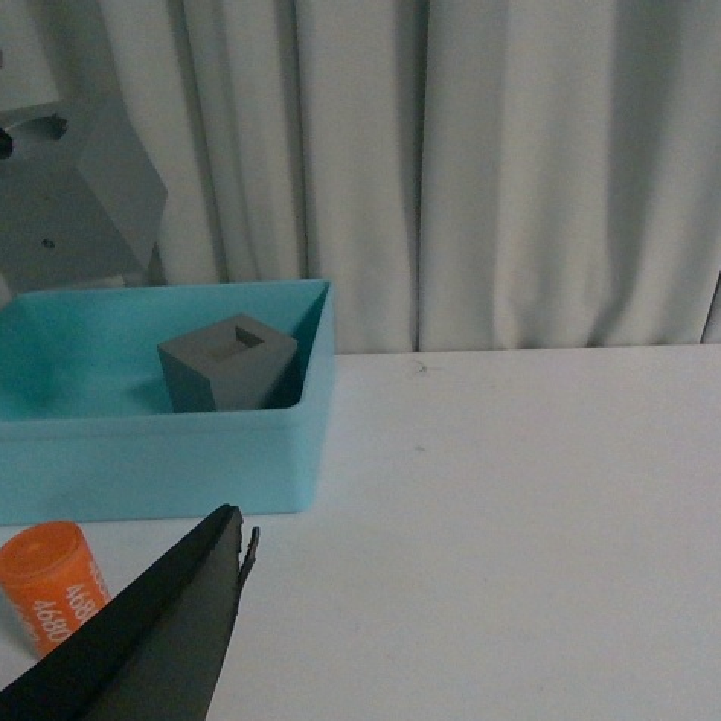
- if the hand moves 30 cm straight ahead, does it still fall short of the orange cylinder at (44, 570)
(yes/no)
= No
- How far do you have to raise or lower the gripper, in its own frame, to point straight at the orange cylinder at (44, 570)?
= Down: 18.6 cm
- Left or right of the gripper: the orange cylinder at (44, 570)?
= left
